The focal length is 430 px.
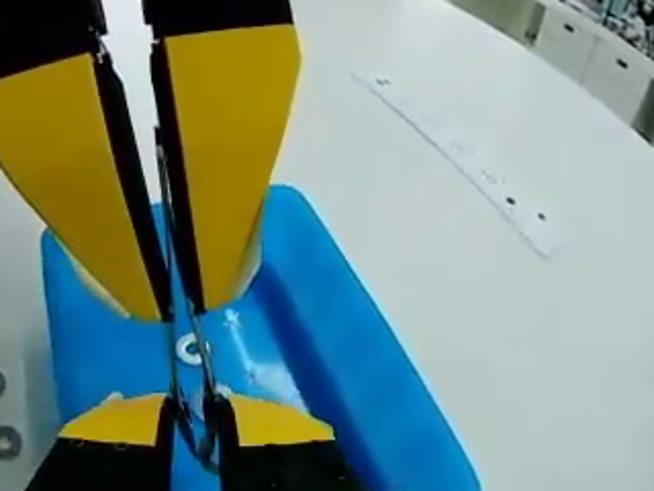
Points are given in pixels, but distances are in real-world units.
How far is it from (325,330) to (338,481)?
0.123 metres

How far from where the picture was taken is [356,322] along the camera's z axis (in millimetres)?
178

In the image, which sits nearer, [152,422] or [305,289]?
[152,422]

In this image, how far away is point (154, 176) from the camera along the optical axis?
0.876 feet

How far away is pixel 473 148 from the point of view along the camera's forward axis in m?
0.403

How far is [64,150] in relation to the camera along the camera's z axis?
0.053 metres

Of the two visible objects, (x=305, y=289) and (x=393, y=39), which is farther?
(x=393, y=39)

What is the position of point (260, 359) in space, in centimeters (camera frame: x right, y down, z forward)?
(-2.9, 5.3, 19.7)

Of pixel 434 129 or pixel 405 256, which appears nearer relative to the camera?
pixel 405 256

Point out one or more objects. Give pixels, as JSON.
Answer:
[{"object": "thin metal tweezers", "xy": [172, 289]}]

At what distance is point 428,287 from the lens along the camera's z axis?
0.263 meters

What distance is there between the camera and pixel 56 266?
0.148 meters

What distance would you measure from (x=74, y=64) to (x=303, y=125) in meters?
0.314

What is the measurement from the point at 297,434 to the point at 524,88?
655 millimetres

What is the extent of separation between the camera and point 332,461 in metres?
0.080

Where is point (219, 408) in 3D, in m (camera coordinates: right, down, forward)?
(-0.025, 0.041, 0.101)

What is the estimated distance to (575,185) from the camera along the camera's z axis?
41.9cm

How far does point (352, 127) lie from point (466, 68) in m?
0.321
